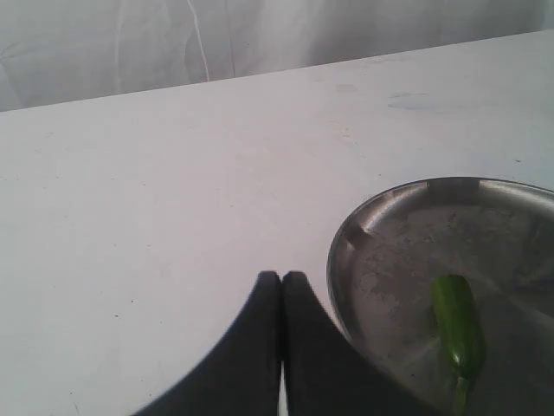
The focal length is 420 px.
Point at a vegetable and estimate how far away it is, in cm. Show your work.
Pixel: (460, 331)
Edges: (449, 275), (471, 386)
Apparent size = sqrt((471 - 449)^2 + (386 - 275)^2) = 113 px
Real size ≈ 7.0 cm
Distance = focal length * real size / apparent size = 420 * 7.0 / 113 = 26.0 cm
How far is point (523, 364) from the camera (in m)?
0.264
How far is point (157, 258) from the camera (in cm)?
35.8
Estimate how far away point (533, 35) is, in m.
0.785
